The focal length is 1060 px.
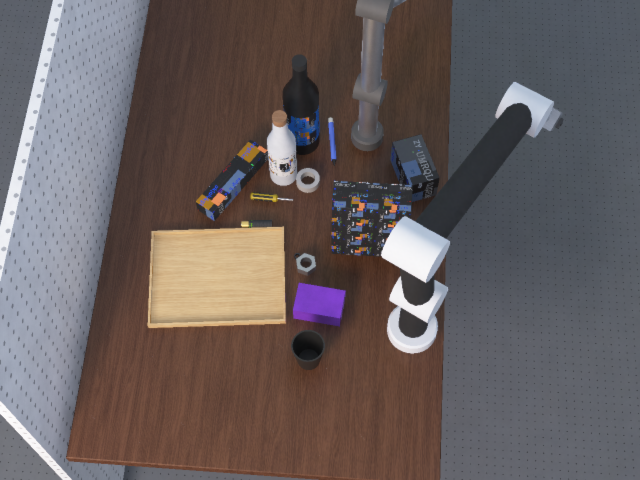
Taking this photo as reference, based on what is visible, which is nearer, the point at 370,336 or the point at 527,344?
the point at 370,336

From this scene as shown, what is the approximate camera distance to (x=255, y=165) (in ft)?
7.556

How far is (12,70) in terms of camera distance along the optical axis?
10.620 ft

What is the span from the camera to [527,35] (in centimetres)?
328.3

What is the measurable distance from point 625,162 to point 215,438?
1.610m

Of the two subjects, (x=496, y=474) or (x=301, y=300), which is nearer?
(x=301, y=300)

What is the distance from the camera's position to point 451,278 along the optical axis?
9.583 ft

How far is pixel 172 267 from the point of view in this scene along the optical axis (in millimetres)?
2229

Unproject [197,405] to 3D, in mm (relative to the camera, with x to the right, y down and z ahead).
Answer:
(-243, 328, 2099)

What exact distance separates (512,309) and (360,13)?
1203 millimetres

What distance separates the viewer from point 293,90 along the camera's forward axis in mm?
2161

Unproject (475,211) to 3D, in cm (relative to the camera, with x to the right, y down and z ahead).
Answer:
(44.2, -8.1, 301.2)

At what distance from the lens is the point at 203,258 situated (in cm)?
223.8

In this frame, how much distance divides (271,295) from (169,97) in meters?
0.550

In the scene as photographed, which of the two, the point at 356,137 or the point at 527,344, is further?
the point at 527,344

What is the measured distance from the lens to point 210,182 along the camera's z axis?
2.322 meters

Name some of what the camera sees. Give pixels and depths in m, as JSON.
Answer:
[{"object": "tray", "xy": [217, 277], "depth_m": 2.218}, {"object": "box", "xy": [367, 215], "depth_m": 2.076}]

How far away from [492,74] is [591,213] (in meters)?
0.537
